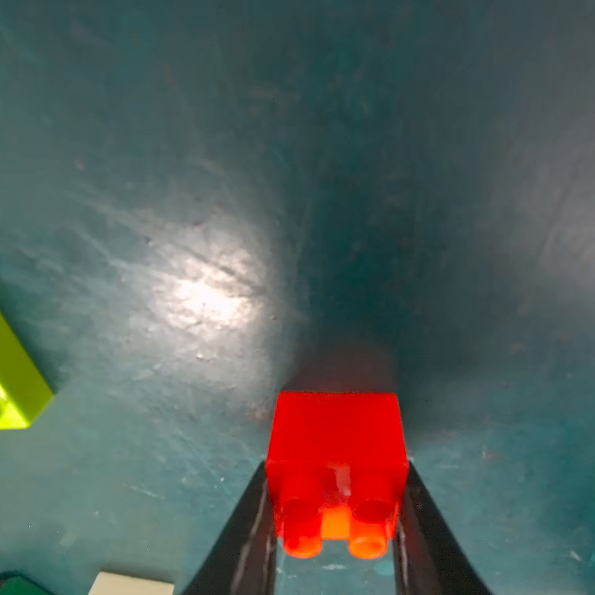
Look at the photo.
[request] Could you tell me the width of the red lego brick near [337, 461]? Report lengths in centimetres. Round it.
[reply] approximately 3 cm
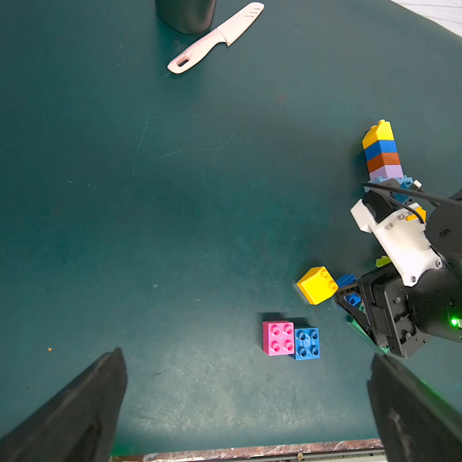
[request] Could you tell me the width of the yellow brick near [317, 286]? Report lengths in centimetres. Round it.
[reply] approximately 4 cm
